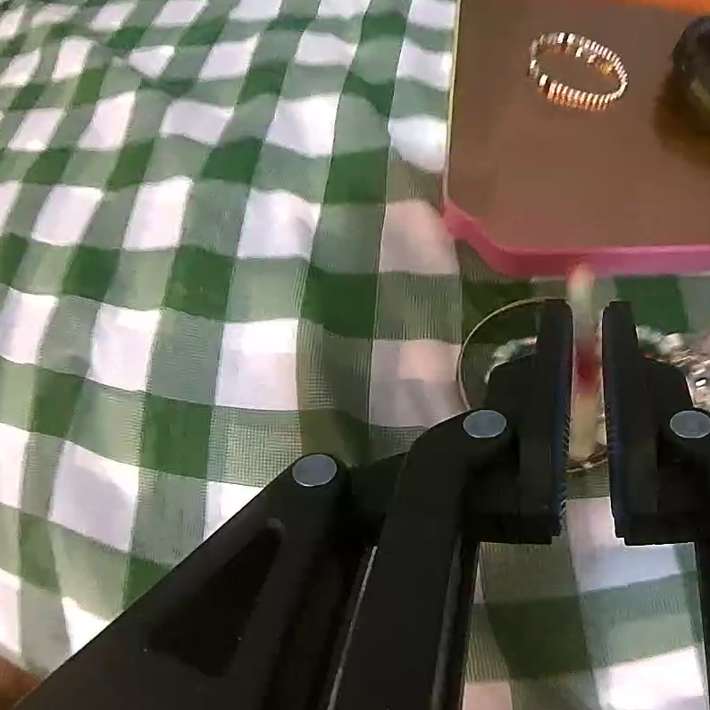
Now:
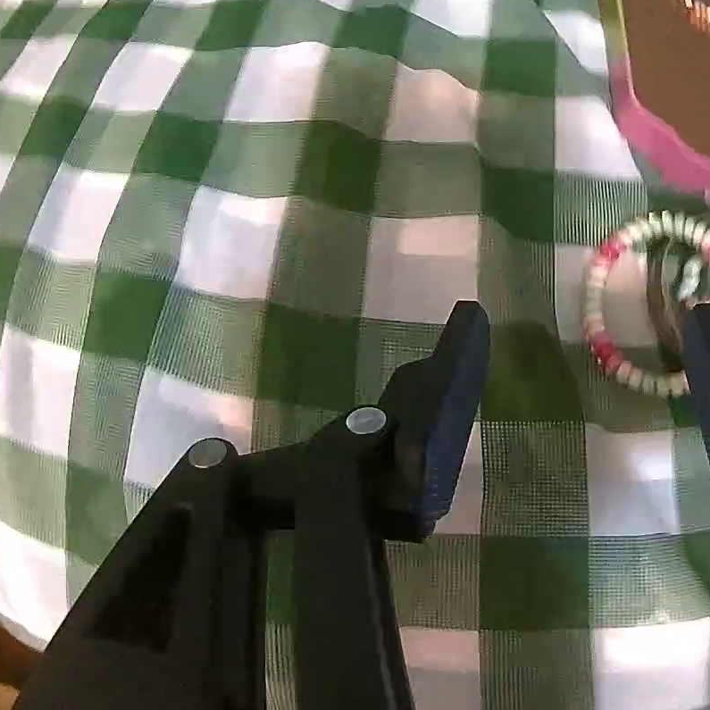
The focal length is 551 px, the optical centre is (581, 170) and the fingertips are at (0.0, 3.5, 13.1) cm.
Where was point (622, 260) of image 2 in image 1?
[440, 351]
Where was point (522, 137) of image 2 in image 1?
[352, 243]
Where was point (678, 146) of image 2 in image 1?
[484, 236]
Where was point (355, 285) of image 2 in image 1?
[210, 378]
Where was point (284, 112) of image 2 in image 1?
[161, 239]
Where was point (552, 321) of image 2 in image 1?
[363, 408]
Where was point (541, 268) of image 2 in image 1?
[358, 361]
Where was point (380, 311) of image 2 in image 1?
[227, 399]
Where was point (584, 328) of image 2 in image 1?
[397, 414]
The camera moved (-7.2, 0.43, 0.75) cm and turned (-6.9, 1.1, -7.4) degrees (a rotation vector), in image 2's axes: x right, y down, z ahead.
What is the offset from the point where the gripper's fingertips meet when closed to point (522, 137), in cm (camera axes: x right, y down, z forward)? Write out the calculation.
Match in image 1: (352, 243)
Lens distortion: too large to triangulate
Depth by eye ≈ 18.4 cm
Right of the camera = (x − centre x) × depth ÷ focal length = (522 − 581) × 18.4 ÷ 551 = -2.0 cm
Down from the camera = (y − centre y) × depth ÷ focal length = (137 − 170) × 18.4 ÷ 551 = -1.1 cm
Offset = (right, down, depth) − fingertips = (-2.0, -1.1, 18.4) − (0.0, 3.5, 13.1) = (-2.0, -4.6, 5.3) cm
Is that point where the fingertips would close? no
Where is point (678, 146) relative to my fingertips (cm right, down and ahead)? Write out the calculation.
Match in image 1: (484, 236)
Lens distortion: small
With the camera's turn undone = (484, 236) rotated by (6.9, -1.1, 7.4) degrees = (470, 156)
Disparity in x = 470 − 678 = -208 px
Pixels from centre = 470 − 581 = -111 px
Depth = (focal length × move right − pixels from centre × move ahead) ÷ disparity = (551 × (-7.2) − (-111) × 0.75) ÷ (-208) = (-3967.2 − (-83.25)) ÷ (-208) = -3883.95 ÷ (-208) = 18.7 cm
Right of the camera = (x − centre x) × depth ÷ focal length = (678 − 581) × 18.7 ÷ 551 = 3.3 cm
Down from the camera = (y − centre y) × depth ÷ focal length = (146 − 170) × 18.7 ÷ 551 = -0.8 cm
Offset = (right, down, depth) − fingertips = (3.3, -0.8, 18.7) − (0.0, 3.5, 13.1) = (3.3, -4.3, 5.6) cm
Is that point where the fingertips would close? no
